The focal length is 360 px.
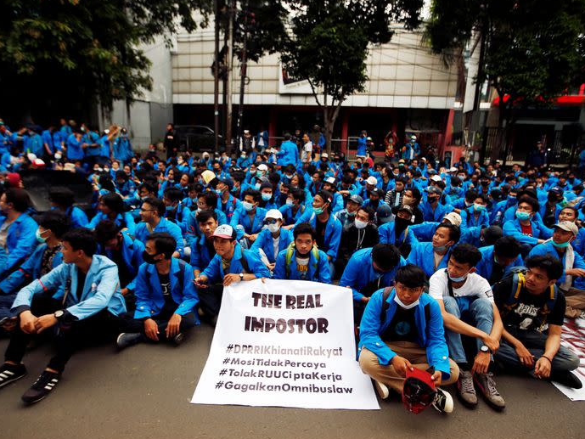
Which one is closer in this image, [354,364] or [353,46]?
[354,364]

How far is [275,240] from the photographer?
17.1 ft

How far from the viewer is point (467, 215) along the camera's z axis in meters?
6.94

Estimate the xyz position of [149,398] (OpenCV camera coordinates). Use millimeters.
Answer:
(-1272, 1589, 3204)

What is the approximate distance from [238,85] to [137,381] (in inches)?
1120

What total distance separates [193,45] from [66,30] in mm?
16747

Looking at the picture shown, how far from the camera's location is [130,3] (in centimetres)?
1693

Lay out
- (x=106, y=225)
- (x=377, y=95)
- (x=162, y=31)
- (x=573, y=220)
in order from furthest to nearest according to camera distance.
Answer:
1. (x=377, y=95)
2. (x=162, y=31)
3. (x=573, y=220)
4. (x=106, y=225)

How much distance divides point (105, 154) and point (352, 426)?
1398cm

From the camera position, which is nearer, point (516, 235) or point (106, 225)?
point (106, 225)

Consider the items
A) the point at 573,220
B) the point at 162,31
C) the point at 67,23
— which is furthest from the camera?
the point at 162,31

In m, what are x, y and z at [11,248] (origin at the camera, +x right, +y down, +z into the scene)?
(-3.44, 0.35, 4.45)

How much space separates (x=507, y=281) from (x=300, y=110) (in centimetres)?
2542

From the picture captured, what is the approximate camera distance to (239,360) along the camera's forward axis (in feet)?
11.5

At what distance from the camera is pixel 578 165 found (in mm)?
17482

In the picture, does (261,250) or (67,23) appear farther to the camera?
(67,23)

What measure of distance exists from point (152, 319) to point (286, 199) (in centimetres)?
366

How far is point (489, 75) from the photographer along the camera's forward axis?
583 inches

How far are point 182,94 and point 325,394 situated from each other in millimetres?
29465

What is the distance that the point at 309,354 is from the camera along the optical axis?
3548mm

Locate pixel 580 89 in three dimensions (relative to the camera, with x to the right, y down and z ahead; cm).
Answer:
(1839, -830, 2290)

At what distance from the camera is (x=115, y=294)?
149 inches

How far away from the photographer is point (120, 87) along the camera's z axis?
16.2 metres
